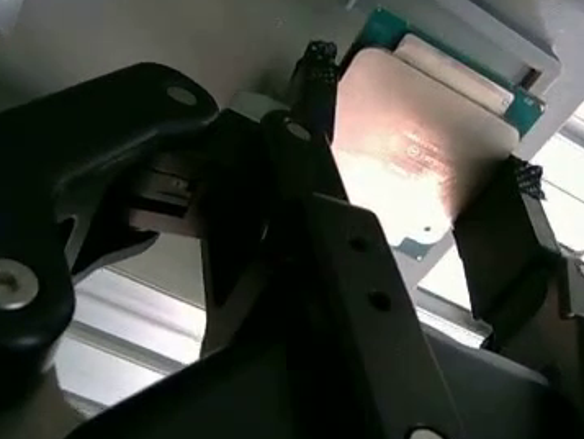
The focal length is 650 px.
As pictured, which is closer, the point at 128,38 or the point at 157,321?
the point at 128,38

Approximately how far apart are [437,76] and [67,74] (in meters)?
0.105

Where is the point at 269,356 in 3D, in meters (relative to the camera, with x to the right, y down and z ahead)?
(-0.002, 0.016, 0.076)

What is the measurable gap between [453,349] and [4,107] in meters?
0.153

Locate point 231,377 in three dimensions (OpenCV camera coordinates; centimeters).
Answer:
(-0.6, 1.7, 7.2)

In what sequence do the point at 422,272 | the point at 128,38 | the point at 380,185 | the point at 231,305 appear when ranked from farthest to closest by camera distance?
the point at 422,272
the point at 128,38
the point at 380,185
the point at 231,305

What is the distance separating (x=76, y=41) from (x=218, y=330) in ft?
0.363

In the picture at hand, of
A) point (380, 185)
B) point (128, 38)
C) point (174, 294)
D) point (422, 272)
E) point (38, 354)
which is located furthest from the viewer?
point (174, 294)

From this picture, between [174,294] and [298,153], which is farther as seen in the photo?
[174,294]

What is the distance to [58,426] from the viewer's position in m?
0.068

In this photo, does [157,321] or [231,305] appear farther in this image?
[157,321]

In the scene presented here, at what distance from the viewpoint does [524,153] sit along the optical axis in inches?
7.15

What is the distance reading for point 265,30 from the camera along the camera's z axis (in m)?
0.170

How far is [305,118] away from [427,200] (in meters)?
0.046

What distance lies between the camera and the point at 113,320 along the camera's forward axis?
0.249 metres

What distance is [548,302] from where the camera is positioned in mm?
109

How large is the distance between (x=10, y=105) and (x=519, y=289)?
14.7cm

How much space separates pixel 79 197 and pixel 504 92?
0.090 m

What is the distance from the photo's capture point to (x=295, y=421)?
0.230 ft

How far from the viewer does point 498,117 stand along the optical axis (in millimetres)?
137

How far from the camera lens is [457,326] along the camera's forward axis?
235 millimetres

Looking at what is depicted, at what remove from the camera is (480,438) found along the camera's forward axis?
0.074 meters

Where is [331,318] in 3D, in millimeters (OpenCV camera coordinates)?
(5, 11, 75)
